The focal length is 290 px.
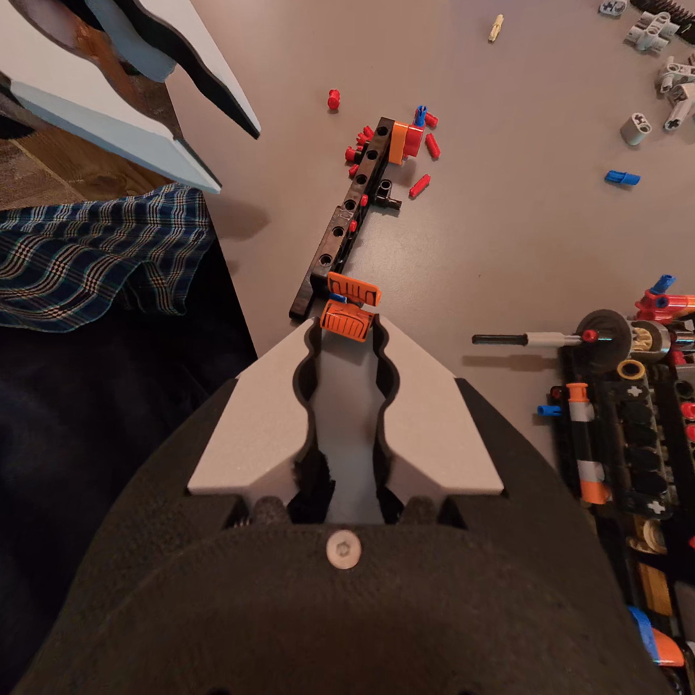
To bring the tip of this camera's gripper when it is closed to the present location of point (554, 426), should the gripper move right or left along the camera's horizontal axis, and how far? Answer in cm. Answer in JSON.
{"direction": "right", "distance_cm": 9.9}

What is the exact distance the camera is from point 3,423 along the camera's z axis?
0.106 metres

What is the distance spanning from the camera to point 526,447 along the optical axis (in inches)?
2.83

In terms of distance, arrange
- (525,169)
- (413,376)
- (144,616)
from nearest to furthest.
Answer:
(144,616) < (413,376) < (525,169)

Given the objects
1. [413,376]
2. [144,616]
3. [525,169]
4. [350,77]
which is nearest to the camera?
[144,616]

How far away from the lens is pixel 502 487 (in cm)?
6.3

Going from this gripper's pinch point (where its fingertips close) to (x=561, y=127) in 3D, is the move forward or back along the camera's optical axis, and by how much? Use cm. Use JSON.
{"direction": "forward", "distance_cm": 2.8}

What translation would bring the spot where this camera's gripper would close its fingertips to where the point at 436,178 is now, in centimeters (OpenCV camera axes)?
(5.3, -8.7, 2.3)

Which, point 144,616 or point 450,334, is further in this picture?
point 450,334

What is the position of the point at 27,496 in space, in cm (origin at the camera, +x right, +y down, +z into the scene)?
(-11.1, 5.2, 10.1)

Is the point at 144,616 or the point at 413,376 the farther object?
the point at 413,376

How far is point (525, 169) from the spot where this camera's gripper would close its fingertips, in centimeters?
14.2

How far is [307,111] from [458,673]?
0.825 ft

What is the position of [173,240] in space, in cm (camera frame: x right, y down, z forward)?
(-13.4, -8.2, 22.4)

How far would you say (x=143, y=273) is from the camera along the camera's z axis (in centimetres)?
17.8

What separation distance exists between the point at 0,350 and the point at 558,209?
27.9 cm

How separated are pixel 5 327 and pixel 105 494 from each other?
0.275ft

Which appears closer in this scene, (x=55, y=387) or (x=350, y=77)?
(x=55, y=387)

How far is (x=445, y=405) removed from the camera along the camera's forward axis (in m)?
0.084

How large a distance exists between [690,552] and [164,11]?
27.4 centimetres

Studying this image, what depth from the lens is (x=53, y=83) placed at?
9.7 centimetres

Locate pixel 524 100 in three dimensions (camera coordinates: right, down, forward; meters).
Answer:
(0.113, -0.158, 0.186)

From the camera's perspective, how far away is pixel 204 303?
0.186 metres

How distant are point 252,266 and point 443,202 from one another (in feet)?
0.386

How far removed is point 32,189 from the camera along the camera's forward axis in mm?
1147

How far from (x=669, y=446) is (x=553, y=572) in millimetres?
106

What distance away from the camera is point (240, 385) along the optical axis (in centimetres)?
9.0
